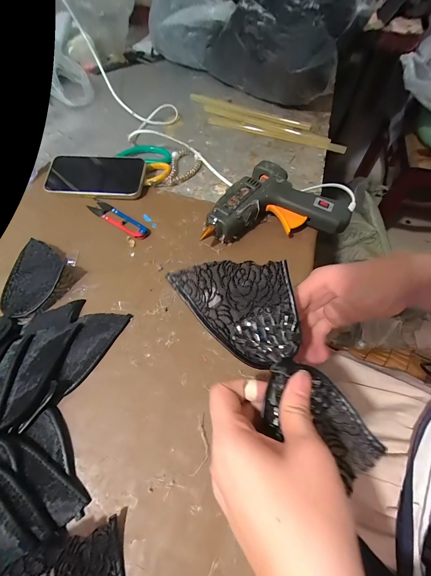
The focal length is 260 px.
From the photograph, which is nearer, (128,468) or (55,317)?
(128,468)

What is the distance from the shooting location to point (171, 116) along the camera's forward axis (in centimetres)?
54.3

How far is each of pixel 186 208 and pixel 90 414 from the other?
0.977 ft

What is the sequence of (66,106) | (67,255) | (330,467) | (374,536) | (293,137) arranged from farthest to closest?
(66,106) > (293,137) > (67,255) > (374,536) > (330,467)

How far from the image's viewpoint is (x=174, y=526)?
0.710 ft

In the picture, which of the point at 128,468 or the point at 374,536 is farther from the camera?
the point at 374,536

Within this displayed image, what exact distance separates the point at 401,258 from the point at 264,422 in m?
0.19

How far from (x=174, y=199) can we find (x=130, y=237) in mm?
99

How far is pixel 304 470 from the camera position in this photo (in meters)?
0.14

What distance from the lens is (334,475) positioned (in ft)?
0.44

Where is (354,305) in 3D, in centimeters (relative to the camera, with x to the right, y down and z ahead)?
(10.9, 1.4, 20.5)

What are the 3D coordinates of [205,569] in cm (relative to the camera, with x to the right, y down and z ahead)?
(-0.8, 22.0, 20.3)

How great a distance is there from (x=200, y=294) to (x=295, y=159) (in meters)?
0.37

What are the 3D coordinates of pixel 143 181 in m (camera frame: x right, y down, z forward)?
(-0.117, -0.173, 0.422)

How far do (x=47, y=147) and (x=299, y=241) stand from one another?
0.49 meters

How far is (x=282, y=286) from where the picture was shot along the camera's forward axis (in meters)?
0.23

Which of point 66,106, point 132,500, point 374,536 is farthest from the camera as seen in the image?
point 66,106

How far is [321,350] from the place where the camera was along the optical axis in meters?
0.26

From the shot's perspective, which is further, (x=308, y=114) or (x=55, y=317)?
(x=308, y=114)

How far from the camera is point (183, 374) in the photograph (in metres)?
0.28

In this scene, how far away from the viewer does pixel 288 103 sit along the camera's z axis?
538 mm

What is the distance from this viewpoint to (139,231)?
0.37m

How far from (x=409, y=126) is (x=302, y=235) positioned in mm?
938
